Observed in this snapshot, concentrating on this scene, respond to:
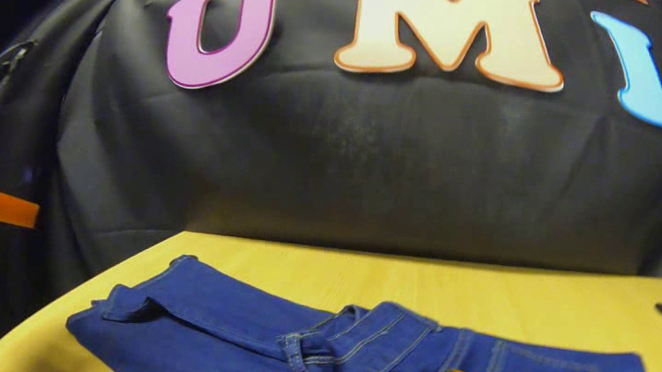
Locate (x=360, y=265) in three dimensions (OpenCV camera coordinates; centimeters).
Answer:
(4.9, 15.2, 48.3)

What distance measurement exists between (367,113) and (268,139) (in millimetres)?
175

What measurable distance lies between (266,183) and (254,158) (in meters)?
0.057

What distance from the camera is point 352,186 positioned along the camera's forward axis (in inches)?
19.32

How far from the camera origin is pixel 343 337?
0.694 ft

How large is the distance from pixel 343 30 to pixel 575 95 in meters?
0.394

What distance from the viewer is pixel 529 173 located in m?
0.397

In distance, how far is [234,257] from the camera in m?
0.520

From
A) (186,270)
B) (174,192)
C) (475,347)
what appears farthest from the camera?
(174,192)

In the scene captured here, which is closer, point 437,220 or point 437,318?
point 437,318

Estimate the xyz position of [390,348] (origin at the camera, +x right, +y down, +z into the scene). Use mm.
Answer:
(45, 145, 198)

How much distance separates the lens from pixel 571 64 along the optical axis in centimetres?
33.9

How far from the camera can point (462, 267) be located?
1.514 ft

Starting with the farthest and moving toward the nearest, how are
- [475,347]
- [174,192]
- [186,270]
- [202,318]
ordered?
1. [174,192]
2. [186,270]
3. [202,318]
4. [475,347]

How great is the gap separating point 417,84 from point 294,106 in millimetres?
197

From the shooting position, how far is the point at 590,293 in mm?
323

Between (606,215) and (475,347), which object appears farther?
(606,215)

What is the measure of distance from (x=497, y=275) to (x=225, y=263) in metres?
0.480

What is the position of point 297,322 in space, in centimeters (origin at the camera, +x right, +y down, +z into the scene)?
(-4.1, 16.9, 29.5)

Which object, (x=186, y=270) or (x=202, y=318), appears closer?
(x=202, y=318)

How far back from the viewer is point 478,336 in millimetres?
220

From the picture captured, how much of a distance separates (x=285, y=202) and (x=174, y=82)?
0.378 m

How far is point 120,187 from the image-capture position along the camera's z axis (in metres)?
0.662
